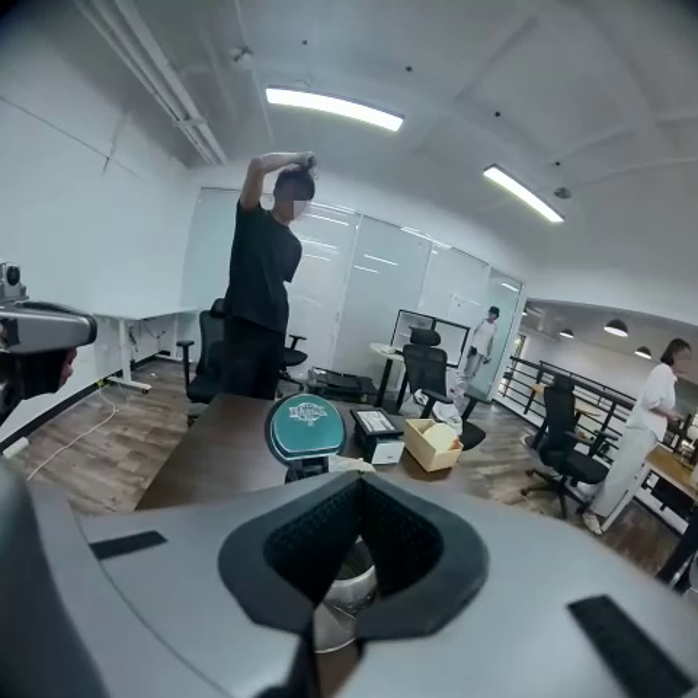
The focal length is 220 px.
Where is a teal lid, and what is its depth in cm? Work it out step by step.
Location: (304, 425)
Edge pixels: (266, 434), (341, 419)
Size in the image = sqrt((341 - 266)^2 + (434 - 419)^2) = 76 px
True size: about 8.6 cm
Depth = focal length * true size / size in the image = 220 * 8.6 / 76 = 24.9 cm
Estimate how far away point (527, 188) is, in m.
1.59
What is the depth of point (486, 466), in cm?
190.1
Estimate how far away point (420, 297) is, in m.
3.12
